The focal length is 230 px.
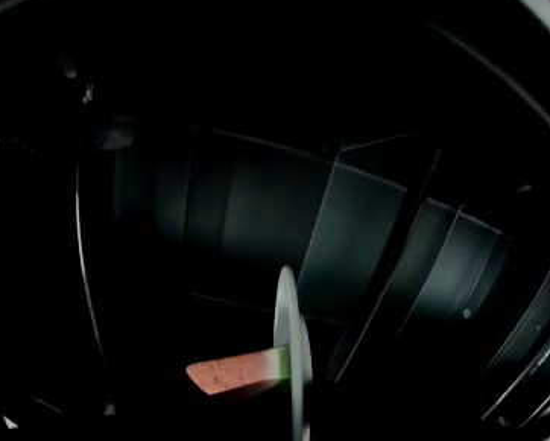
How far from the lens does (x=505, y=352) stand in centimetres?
24.9

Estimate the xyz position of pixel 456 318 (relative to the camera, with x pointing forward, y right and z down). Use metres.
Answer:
(0.368, 0.387, 0.197)

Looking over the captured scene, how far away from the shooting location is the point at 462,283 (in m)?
0.353

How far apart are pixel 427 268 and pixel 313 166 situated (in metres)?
0.260

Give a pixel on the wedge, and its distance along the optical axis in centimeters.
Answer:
(230,373), 12.9 centimeters

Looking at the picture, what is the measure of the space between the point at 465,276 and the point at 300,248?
340 mm

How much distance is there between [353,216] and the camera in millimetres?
321

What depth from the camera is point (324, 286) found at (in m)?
0.345

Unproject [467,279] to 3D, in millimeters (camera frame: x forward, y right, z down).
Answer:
(352, 380, 102)

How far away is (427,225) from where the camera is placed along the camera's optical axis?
0.321m

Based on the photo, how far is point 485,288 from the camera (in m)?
0.346

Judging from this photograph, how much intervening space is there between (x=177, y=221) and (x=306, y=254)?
19.8 cm

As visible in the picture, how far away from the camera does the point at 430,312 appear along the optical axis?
358mm

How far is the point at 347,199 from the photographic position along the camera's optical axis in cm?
31.6

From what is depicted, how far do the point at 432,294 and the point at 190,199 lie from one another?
44.2 cm

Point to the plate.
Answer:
[290, 367]
